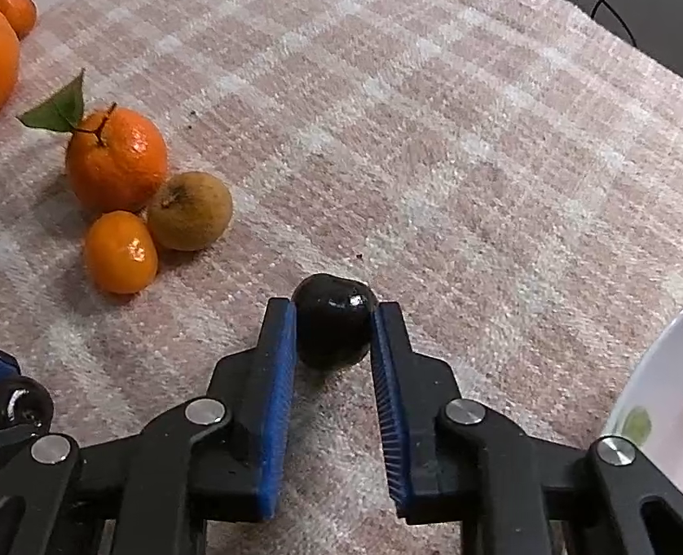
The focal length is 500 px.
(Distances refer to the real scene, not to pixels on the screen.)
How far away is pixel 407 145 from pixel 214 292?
0.09 metres

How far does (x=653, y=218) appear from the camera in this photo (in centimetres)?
16.9

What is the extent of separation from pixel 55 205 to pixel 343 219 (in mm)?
111

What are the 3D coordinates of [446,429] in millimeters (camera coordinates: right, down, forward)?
(18, 26, 81)

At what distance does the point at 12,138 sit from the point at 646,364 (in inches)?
9.91

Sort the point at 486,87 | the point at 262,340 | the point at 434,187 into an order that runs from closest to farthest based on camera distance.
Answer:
the point at 262,340
the point at 434,187
the point at 486,87

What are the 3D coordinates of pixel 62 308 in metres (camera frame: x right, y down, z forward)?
(-0.093, 0.014, 0.150)

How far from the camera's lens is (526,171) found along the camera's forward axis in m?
0.18

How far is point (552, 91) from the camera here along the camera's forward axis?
0.20m

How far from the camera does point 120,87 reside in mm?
200

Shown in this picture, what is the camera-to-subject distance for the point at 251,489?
0.07 meters

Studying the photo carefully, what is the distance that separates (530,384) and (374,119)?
11.6cm

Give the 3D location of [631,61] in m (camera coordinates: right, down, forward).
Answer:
(0.156, -0.107, 0.215)

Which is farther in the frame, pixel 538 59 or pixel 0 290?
pixel 538 59

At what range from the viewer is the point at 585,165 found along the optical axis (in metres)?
0.18

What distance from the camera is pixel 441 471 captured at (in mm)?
77

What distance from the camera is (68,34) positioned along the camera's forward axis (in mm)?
222

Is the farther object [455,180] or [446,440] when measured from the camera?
[455,180]

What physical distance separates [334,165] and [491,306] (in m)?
0.07

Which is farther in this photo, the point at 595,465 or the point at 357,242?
the point at 357,242

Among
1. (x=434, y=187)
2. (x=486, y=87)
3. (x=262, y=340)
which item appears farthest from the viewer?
(x=486, y=87)

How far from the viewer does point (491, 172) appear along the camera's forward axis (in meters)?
0.18

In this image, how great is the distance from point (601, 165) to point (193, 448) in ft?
0.59
